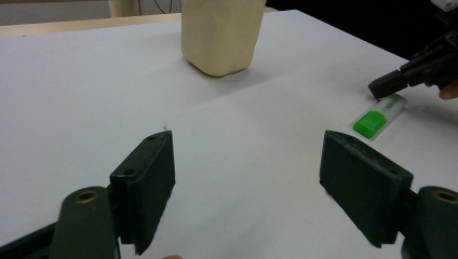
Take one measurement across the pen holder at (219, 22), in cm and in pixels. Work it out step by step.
Actual size: about 9.9 cm
Opposite edges: (182, 38), (257, 38)
Size in the image = 257 - 182 = 75 px
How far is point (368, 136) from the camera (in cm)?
27.3
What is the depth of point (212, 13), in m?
0.254
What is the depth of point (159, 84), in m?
0.288
